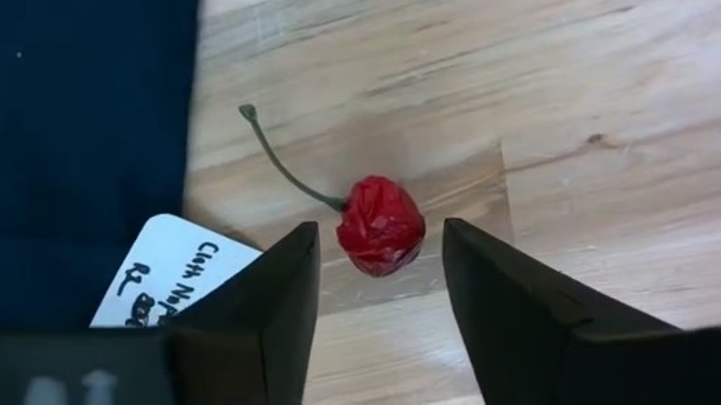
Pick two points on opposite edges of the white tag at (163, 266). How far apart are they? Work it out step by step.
True span ≈ 3.9 cm
Endpoints: (93, 317), (213, 232)
Span in the image = √((213 − 93)² + (317 − 232)²) = 147 px
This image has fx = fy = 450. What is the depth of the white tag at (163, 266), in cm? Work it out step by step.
Distance from the camera = focal length × true span / span in the image = 450 × 3.9 / 147 = 11.9 cm
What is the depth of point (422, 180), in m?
0.116
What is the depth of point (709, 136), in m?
0.111
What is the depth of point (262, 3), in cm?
10.0
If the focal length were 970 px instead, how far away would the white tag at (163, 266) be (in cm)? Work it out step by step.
Distance from the camera = focal length × true span / span in the image = 970 × 3.9 / 147 = 25.7 cm
